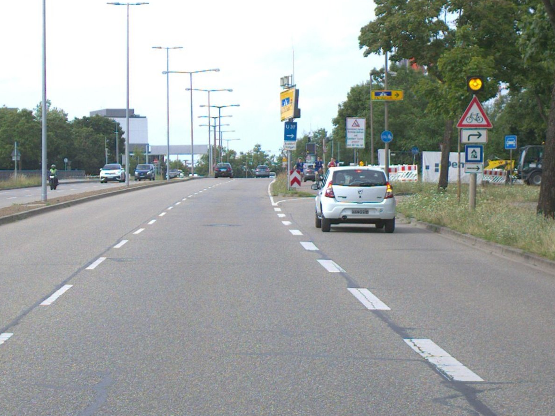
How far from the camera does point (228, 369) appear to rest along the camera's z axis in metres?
12.3

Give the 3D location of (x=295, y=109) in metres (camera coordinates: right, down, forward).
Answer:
(0.88, -4.65, 76.75)

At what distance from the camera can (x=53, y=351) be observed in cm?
1334

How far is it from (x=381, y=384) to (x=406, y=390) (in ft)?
1.16

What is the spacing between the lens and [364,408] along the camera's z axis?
410 inches

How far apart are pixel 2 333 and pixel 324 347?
3011 millimetres

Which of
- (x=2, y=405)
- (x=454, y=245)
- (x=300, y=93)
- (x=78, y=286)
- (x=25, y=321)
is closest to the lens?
(x=2, y=405)

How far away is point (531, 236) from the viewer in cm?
2896

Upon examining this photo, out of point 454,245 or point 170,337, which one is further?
point 454,245

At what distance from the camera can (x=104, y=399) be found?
10.7m

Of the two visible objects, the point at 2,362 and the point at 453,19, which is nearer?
the point at 2,362

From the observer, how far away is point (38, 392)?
10.9m

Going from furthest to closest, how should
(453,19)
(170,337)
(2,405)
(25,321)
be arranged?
(453,19) > (25,321) > (170,337) > (2,405)

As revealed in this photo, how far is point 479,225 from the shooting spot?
114ft

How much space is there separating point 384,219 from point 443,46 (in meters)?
20.5

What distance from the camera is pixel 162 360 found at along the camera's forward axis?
501 inches

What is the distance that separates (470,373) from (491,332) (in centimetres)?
318

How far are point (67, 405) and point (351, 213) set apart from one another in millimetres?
26017

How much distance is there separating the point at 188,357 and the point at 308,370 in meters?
1.18

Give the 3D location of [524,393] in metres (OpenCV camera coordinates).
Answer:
(1.71, 1.28, 11.24)

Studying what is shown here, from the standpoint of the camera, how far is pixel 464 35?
55.2m

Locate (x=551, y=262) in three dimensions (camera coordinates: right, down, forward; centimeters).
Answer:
(436, 86, 2591)

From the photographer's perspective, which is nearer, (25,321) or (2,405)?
(2,405)
